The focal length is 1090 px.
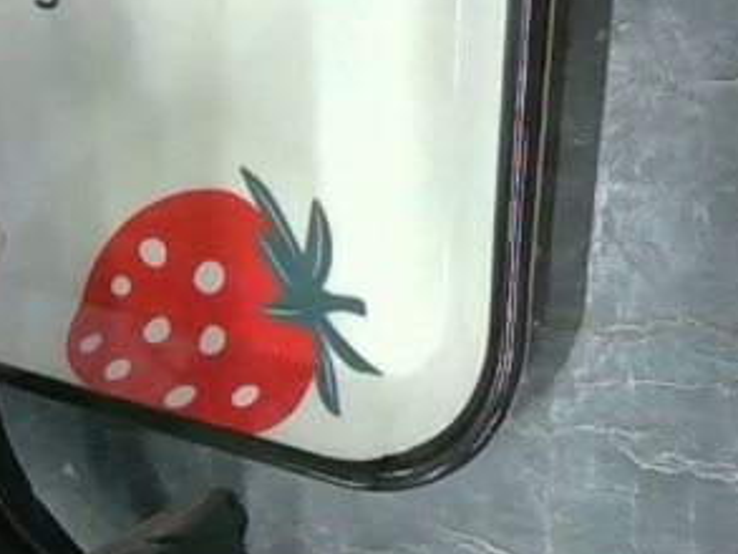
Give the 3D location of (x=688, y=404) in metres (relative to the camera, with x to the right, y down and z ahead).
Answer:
(0.067, 0.026, 0.219)

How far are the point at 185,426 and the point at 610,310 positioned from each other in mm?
110

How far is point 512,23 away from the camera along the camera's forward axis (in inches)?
7.97

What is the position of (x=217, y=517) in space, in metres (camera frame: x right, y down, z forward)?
(-0.019, 0.031, 0.142)

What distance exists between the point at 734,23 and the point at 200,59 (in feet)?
0.388

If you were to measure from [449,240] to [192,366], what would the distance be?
0.080 m

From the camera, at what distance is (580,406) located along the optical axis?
0.762 ft

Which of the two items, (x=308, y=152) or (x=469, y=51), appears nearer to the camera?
(x=469, y=51)

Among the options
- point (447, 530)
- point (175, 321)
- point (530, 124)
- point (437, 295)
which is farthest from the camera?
point (175, 321)

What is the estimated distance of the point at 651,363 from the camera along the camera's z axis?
22.1cm

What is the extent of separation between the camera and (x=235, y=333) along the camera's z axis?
273 mm

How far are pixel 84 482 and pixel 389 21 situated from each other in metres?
0.170

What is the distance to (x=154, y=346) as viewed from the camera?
28.4cm

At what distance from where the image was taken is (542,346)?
9.18 inches

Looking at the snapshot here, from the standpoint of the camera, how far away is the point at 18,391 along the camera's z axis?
326 mm

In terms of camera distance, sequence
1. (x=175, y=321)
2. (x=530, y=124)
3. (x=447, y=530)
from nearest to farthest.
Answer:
(x=530, y=124), (x=447, y=530), (x=175, y=321)

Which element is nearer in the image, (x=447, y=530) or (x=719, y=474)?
(x=719, y=474)

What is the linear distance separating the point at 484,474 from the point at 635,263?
66mm

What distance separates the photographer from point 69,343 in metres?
0.296

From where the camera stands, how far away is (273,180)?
0.832 feet

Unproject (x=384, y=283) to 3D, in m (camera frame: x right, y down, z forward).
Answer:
(0.004, 0.002, 0.246)

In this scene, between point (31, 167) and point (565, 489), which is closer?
point (565, 489)

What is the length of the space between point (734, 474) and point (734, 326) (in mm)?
33
